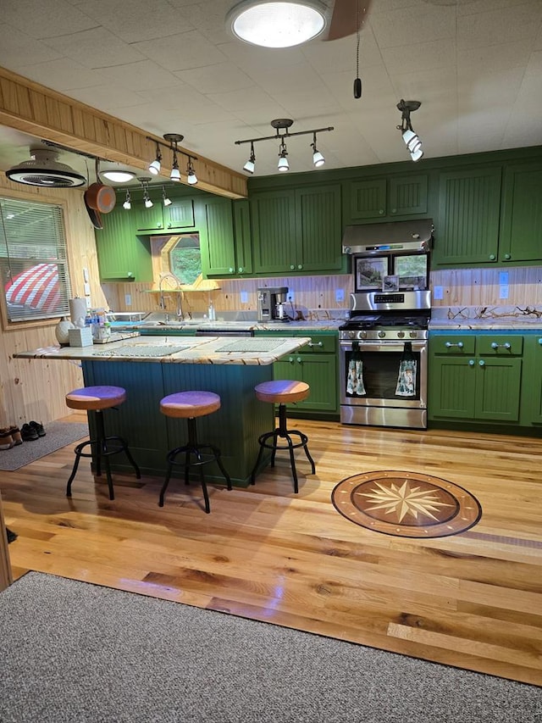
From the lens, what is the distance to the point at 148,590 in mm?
2287

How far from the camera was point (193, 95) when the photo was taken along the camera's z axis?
272cm

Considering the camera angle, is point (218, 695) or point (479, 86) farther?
point (479, 86)

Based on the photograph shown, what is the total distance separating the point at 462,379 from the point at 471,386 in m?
0.09

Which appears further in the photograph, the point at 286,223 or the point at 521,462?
the point at 286,223

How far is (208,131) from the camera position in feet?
11.2

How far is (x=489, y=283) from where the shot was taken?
4.67 metres

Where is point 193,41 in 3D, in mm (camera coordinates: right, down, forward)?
(-339, -1397, 2109)

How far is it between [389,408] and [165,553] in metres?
2.60

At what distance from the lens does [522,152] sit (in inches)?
165

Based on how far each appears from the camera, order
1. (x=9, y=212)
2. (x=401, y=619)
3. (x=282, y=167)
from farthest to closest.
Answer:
(x=9, y=212), (x=282, y=167), (x=401, y=619)

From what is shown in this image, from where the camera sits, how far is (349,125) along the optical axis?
3.40 meters

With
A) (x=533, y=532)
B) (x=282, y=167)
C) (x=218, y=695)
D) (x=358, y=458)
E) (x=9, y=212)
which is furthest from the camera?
(x=9, y=212)

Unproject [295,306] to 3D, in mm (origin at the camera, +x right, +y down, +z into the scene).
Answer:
(280, -617, 5402)

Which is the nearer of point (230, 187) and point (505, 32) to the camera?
point (505, 32)

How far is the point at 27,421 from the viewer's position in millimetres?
4859

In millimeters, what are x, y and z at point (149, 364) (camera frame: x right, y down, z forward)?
(-879, 18, 3486)

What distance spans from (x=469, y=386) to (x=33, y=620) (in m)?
3.63

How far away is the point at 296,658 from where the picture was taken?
186 centimetres

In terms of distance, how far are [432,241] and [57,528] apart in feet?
12.9

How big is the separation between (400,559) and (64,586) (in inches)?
66.0

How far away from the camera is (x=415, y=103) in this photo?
2941 mm

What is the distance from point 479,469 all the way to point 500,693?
2.04 meters
